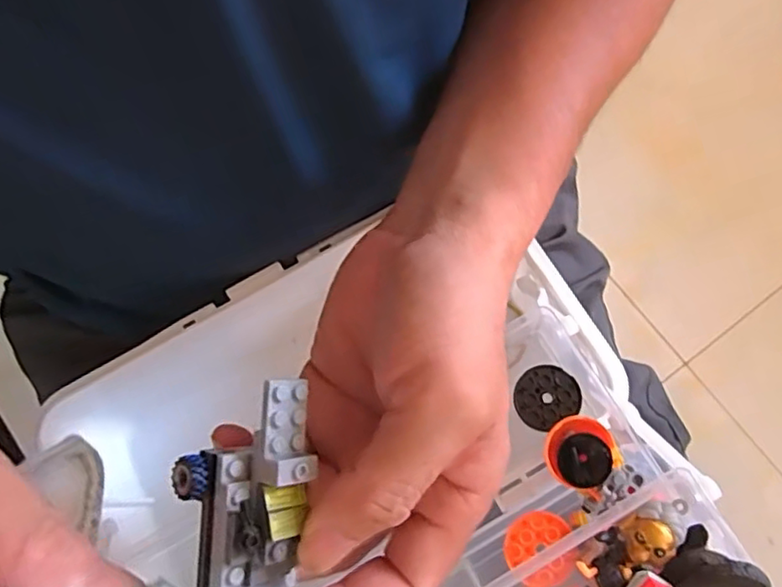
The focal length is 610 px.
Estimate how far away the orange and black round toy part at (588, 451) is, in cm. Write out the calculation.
Endpoints: (550, 430), (611, 475)
True size ≈ 3.3 cm
Size in pixels = √((611 − 550)² + (475 − 430)²) = 76 px
Depth = focal length × true size ÷ size in pixels = 610 × 3.3 ÷ 76 = 26.5 cm
